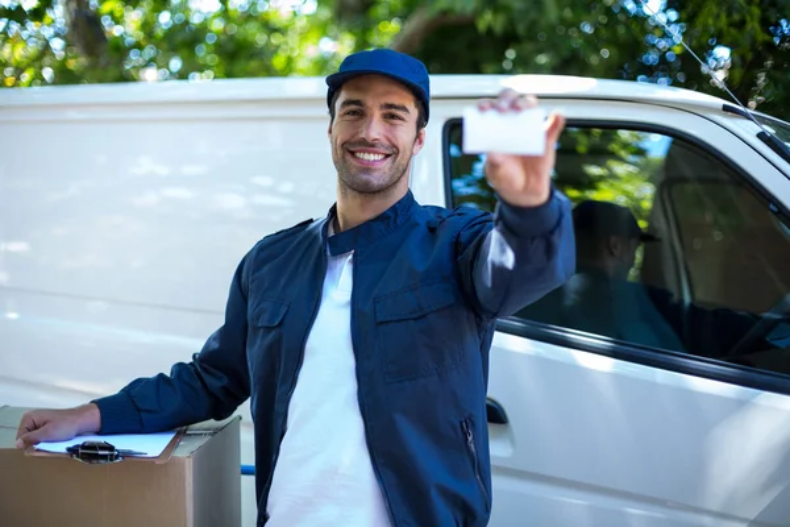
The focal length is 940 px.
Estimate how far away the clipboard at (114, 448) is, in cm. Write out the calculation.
Edge pixels: (26, 453), (175, 443)
True size ≈ 30.4 cm
Size in pixels = √((175 - 26)² + (453 - 443)²) = 149 px
Depth = focal length · true size / size in pixels = 940 · 30.4 / 149 = 191.8 cm
